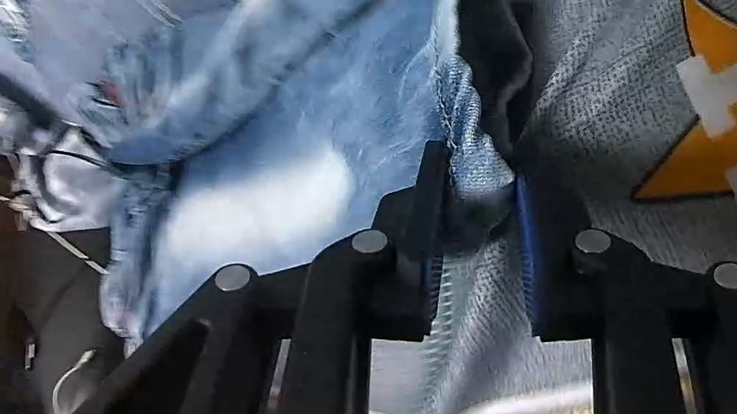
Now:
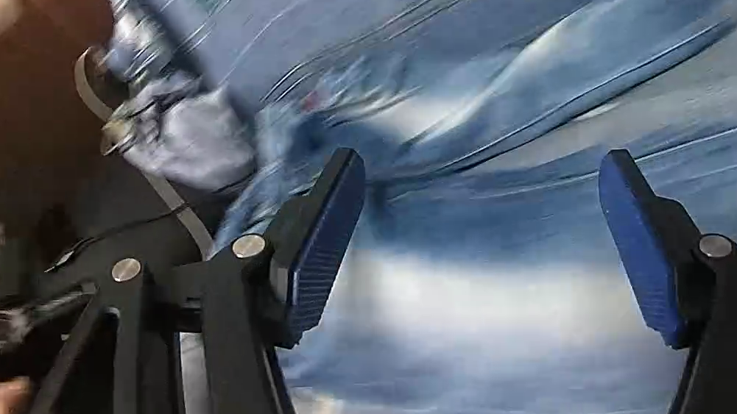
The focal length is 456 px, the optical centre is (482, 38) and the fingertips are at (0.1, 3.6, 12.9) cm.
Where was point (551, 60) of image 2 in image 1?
[265, 15]
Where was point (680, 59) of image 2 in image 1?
out of view
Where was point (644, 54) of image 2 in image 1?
out of view
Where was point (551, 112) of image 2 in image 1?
[276, 63]
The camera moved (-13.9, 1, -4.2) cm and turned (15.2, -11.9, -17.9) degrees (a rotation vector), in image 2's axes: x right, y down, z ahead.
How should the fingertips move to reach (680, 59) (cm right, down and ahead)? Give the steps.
In image 1: out of view, so can't triangulate
Estimated depth ≈ 31.3 cm
Right of the camera ≈ 14.6 cm
Down from the camera ≈ 1.5 cm
From the fingertips = (right, down, depth) − fingertips = (14.6, 1.5, 31.3) − (0.1, 3.6, 12.9) = (14.5, -2.1, 18.4) cm
Between the fingers? no
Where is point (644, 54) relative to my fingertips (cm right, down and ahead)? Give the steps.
In image 1: out of view, so can't triangulate
Estimated depth ≈ 32.7 cm
Right of the camera ≈ 12.2 cm
Down from the camera ≈ 1.2 cm
From the fingertips = (right, down, depth) − fingertips = (12.2, 1.2, 32.7) − (0.1, 3.6, 12.9) = (12.1, -2.4, 19.8) cm
Between the fingers? no
